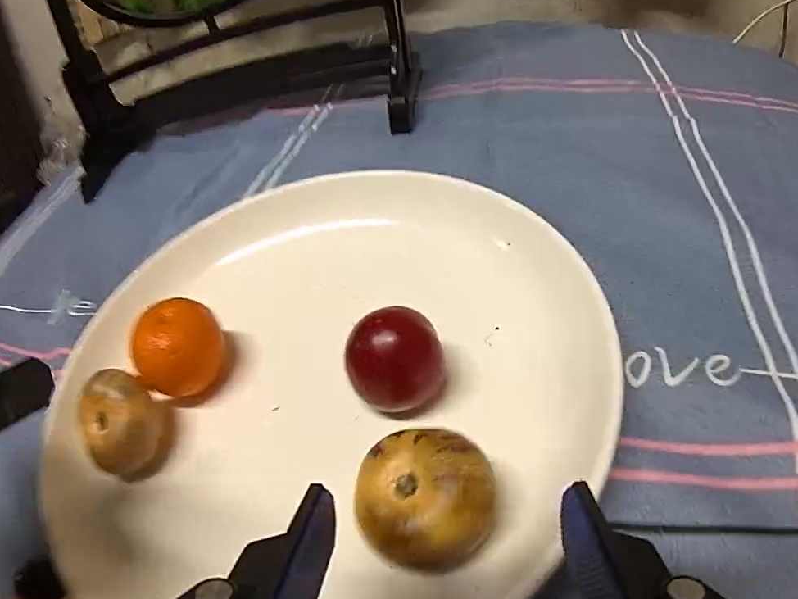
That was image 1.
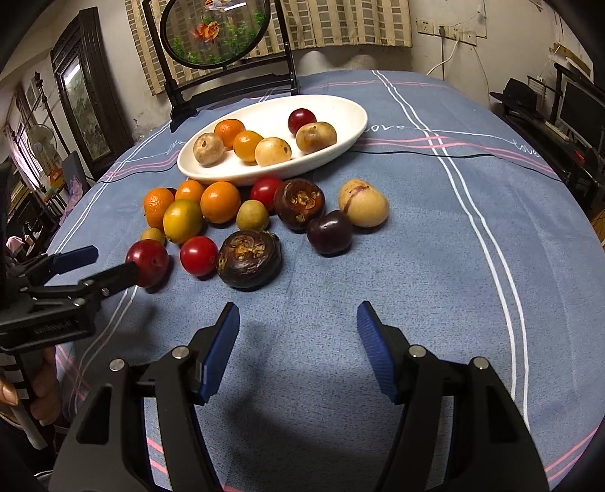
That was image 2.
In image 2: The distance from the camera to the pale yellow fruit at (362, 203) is 6 inches.
